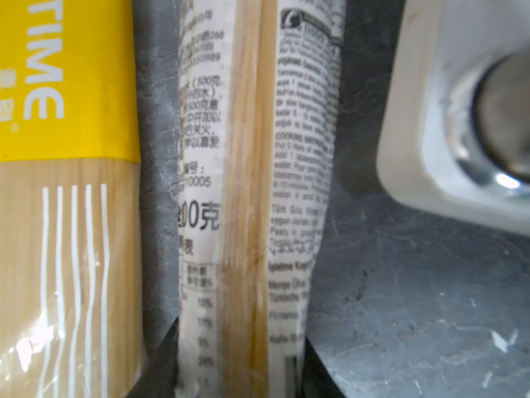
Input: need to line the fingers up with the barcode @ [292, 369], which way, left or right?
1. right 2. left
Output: 1.
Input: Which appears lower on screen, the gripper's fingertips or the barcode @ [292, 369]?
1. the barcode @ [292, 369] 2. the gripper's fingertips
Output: 1.
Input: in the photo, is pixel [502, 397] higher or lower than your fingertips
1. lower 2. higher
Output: 1.
